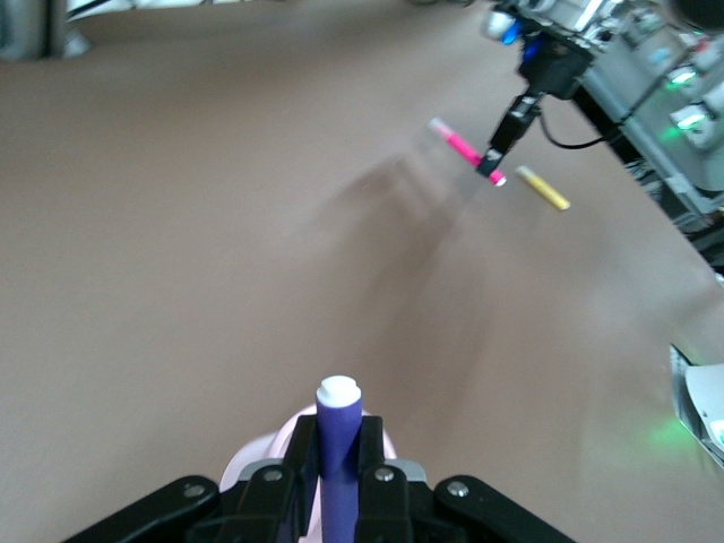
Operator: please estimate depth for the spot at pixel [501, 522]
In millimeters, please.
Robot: It's about 96 mm away.
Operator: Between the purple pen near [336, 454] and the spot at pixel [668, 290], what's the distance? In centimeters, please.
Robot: Around 114.2 cm.
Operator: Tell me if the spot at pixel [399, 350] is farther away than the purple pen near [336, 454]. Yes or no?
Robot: Yes
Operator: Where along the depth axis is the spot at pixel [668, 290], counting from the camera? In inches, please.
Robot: The spot at pixel [668, 290] sits about 40.5 in away.
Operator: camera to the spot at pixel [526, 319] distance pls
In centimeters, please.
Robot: Around 63.3 cm.
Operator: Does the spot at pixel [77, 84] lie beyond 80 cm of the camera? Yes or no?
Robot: No
